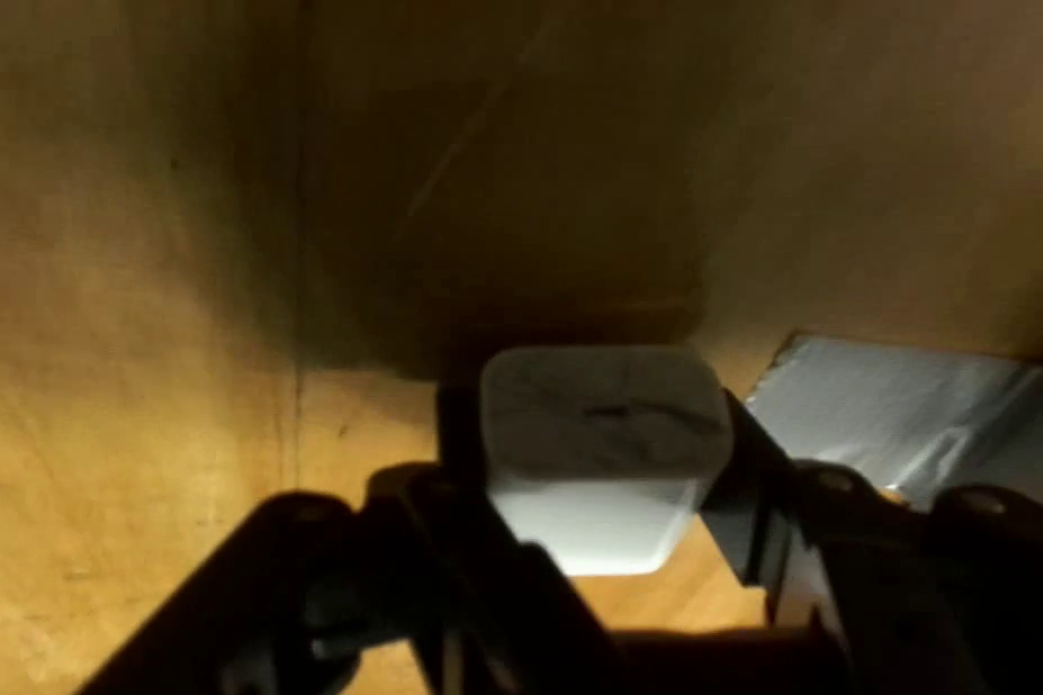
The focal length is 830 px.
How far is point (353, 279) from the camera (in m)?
0.140
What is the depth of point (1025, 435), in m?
0.171
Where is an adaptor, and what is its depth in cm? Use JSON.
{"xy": [607, 421], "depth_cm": 13.6}
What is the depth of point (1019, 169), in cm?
13.5
